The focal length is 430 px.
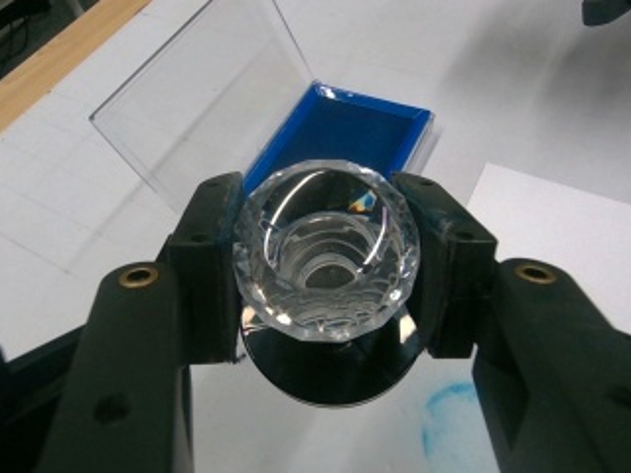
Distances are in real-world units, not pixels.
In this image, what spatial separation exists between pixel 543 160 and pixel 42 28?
6.760ft

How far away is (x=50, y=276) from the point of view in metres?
0.251

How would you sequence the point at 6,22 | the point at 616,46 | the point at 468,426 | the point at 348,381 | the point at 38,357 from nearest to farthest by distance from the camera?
1. the point at 38,357
2. the point at 348,381
3. the point at 468,426
4. the point at 616,46
5. the point at 6,22

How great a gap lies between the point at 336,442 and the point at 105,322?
15.4 cm

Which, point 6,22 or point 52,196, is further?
point 6,22

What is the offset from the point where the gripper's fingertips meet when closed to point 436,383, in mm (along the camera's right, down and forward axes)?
(56, 72, 92)

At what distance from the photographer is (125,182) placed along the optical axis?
28.7cm

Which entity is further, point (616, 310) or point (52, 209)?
point (52, 209)

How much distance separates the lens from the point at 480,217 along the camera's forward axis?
0.245 m

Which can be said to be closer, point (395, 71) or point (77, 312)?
point (77, 312)

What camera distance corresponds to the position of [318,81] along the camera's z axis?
29.5 cm

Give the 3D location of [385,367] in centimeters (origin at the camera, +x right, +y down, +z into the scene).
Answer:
(1.7, 3.1, 10.3)

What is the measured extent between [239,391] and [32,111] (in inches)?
11.70

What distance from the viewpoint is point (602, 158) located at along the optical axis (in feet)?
0.847

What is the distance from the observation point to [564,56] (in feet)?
1.012

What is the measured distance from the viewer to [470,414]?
0.192 meters

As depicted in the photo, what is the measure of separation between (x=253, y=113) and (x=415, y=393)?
18.9cm

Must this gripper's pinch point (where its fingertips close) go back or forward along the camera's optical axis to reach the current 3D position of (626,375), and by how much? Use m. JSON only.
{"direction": "back", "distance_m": 0.051}

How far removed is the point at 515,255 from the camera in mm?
230

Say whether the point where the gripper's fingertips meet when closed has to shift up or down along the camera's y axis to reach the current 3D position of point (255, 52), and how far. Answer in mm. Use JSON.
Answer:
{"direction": "up", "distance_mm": 108}

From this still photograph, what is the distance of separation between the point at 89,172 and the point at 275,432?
22.1 centimetres

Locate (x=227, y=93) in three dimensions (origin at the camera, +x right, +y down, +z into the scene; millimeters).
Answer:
(-52, -85, 252)

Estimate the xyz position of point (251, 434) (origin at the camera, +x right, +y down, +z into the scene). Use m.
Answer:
(-0.030, 0.091, 0.194)

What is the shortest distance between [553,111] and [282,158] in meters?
0.177

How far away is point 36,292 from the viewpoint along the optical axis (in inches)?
9.68

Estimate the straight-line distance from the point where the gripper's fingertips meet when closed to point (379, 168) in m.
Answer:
0.153

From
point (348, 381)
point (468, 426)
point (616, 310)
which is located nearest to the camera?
point (348, 381)
